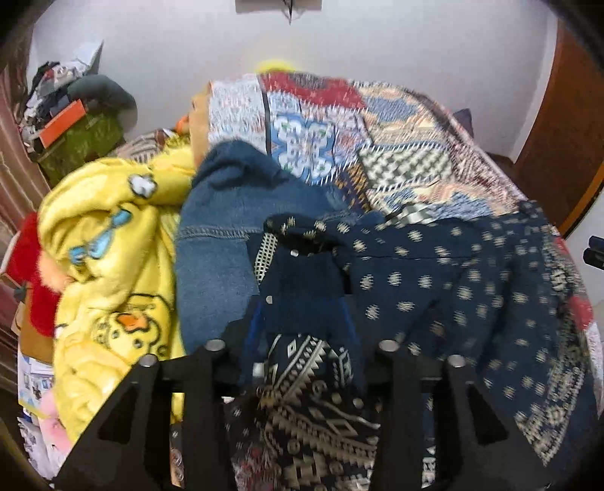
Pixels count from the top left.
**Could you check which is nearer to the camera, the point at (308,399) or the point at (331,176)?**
The point at (308,399)

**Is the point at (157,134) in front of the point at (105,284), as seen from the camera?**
No

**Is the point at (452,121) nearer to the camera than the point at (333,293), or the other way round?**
The point at (333,293)

